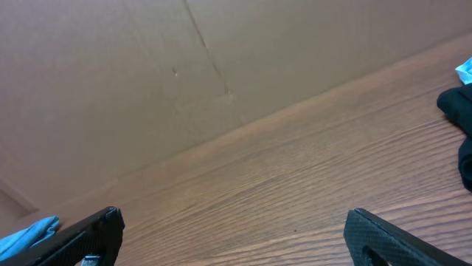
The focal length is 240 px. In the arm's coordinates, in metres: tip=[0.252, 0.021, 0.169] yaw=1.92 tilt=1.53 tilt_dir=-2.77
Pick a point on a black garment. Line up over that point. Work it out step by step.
Black garment: at (454, 99)
Where the gripper would land: below the picture
Gap right in the picture ≈ 0.249 m
Gap up in the picture ≈ 0.237 m
Picture right, in the arm's axes = (cos(yaw), sin(yaw)) = (cos(1.92), sin(1.92)) = (-0.342, 0.940)
Picture up, in the arm's axes = (-sin(yaw), cos(yaw)) = (-0.940, -0.342)
Move = gap right * picture right + gap up * picture up = 0.249 * (-0.342, 0.940) + 0.237 * (-0.940, -0.342) = (-0.308, 0.153) m
Target = tip + move = (0.252, 0.021) + (-0.308, 0.153) = (-0.056, 0.174) m
Length of the move = sqrt((-0.308)^2 + 0.153^2) = 0.344 m
Lined up already (within 0.02 m)? 0.344 >= 0.02, so no
